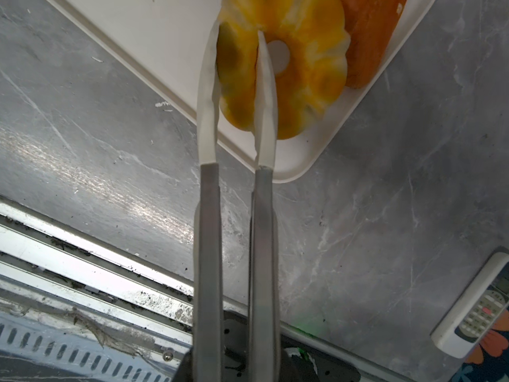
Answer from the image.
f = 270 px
To get the white tray near <148, 19> out of the picture by the shortest sideways route, do I slide it right or left?
left
Does the orange-brown pastry near <373, 1> fall inside the left half of the frame?
no
